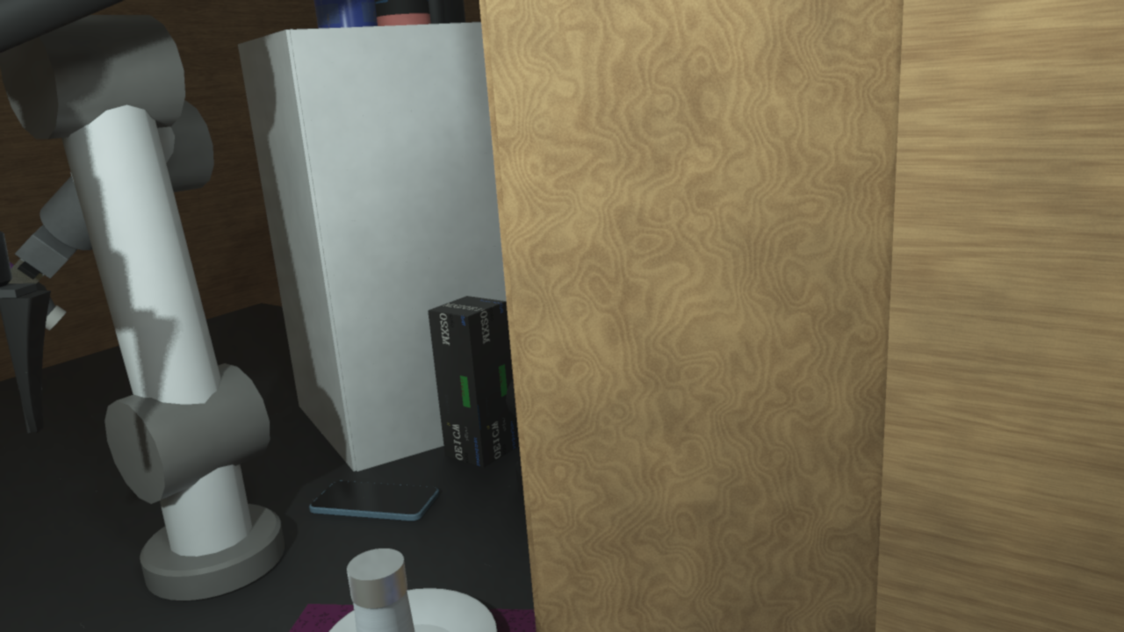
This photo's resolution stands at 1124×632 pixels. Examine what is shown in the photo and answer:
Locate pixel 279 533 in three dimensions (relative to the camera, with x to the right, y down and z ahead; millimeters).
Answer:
(-299, 230, 890)

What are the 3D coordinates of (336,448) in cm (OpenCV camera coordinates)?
(-30.6, 17.9, 114.1)

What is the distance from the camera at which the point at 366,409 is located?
106.9 cm

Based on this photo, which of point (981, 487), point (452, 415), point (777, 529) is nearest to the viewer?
point (981, 487)

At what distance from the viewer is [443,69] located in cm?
102.6

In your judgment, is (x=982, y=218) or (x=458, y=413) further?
(x=458, y=413)

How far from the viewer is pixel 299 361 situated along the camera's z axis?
1.24 m

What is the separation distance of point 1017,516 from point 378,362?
2.584ft

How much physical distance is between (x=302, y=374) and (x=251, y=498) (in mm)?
251

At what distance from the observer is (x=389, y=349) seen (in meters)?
1.07

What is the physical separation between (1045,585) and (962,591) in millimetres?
41

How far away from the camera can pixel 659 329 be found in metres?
0.46

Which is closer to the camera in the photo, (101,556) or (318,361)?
(101,556)

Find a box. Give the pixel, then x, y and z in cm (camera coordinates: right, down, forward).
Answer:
(473, 378), at (-10.8, 7.7, 103.2)

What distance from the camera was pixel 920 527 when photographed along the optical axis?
0.46 meters

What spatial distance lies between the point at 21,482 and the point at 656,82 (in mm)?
1090

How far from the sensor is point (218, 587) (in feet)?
2.71

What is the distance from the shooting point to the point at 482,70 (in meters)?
1.05
